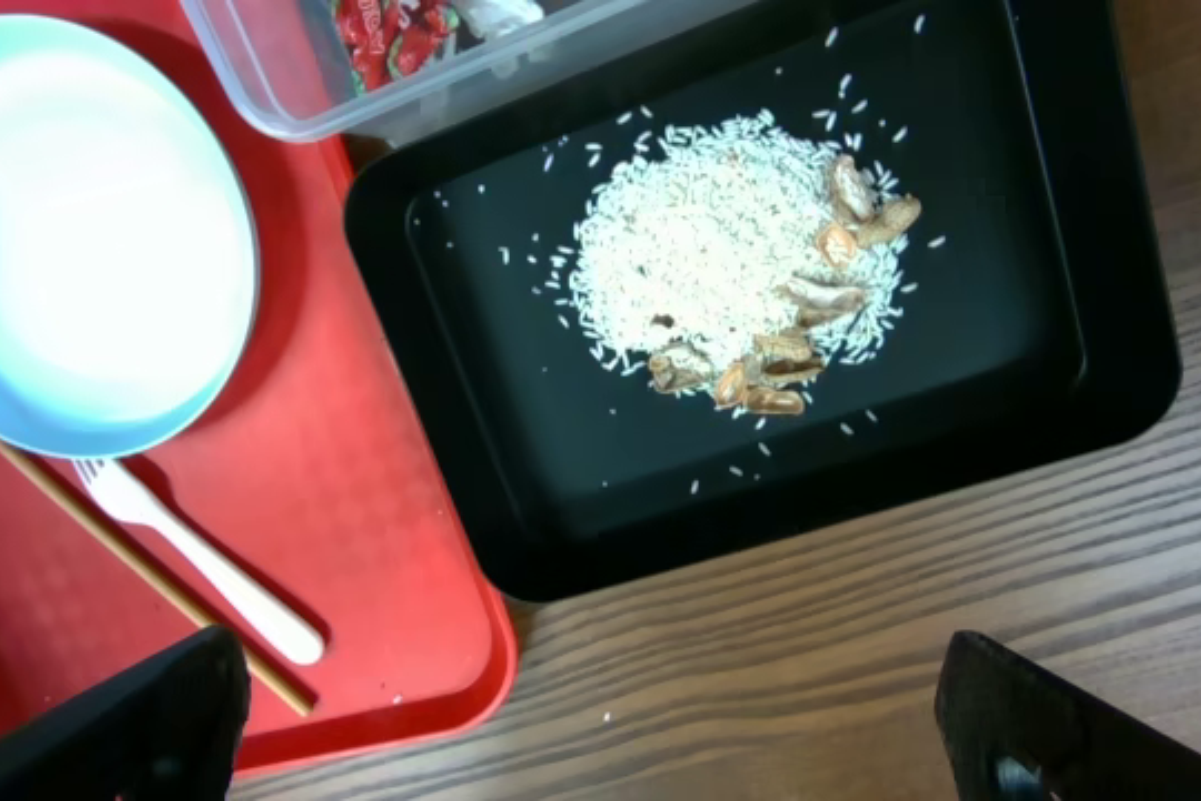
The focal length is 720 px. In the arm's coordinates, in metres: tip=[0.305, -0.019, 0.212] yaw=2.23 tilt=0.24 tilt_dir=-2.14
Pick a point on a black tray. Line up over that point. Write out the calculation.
Black tray: pixel (1021, 377)
Going straight down, the gripper lands at: (635, 377)
Offset right in the image ≈ 0.157 m
Offset up in the image ≈ 0.005 m
Image right, in the arm's axes = (cos(yaw), sin(yaw)) = (cos(2.23), sin(2.23)) = (-0.612, 0.790)
Image up, in the arm's axes = (-sin(yaw), cos(yaw)) = (-0.790, -0.612)
Move = offset right × image right + offset up × image up = 0.157 × (-0.612, 0.790) + 0.005 × (-0.790, -0.612) = (-0.100, 0.121) m
New position = tip + move = (0.305, -0.019) + (-0.100, 0.121) = (0.205, 0.102) m
Distance to move = √((-0.100)² + 0.121²) = 0.157 m
Lined up before moving (within 0.02 m)? 0.157 ≥ 0.02, so no
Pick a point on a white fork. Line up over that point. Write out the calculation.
White fork: pixel (121, 492)
Going straight down, the gripper lands at: (635, 377)
Offset right in the image ≈ -0.244 m
Offset up in the image ≈ -0.062 m
Image right, in the arm's axes = (cos(yaw), sin(yaw)) = (cos(2.23), sin(2.23)) = (-0.612, 0.790)
Image up, in the arm's axes = (-sin(yaw), cos(yaw)) = (-0.790, -0.612)
Move = offset right × image right + offset up × image up = -0.244 × (-0.612, 0.790) + (-0.062) × (-0.790, -0.612) = (0.198, -0.155) m
New position = tip + move = (0.305, -0.019) + (0.198, -0.155) = (0.503, -0.174) m
Distance to move = √(0.198² + (-0.155)²) = 0.251 m
Lined up before moving (within 0.02 m)? 0.251 ≥ 0.02, so no
